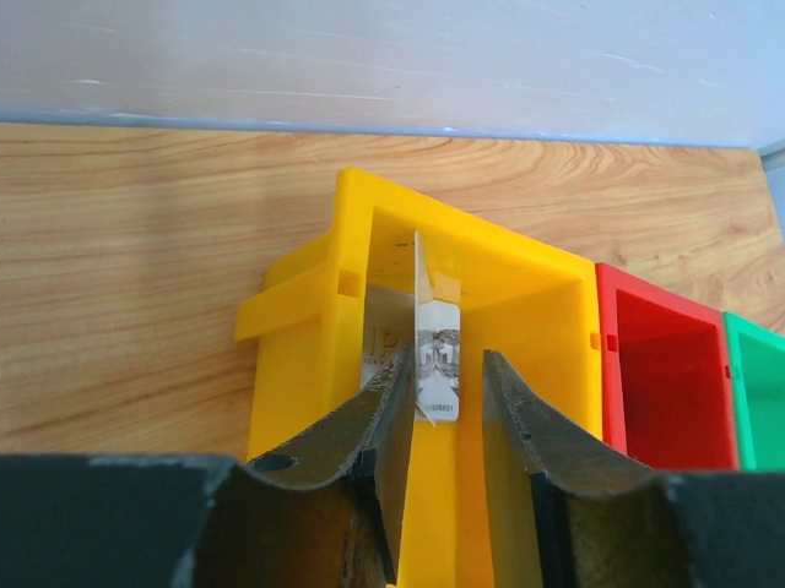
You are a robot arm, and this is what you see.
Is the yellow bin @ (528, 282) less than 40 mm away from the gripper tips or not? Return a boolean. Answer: false
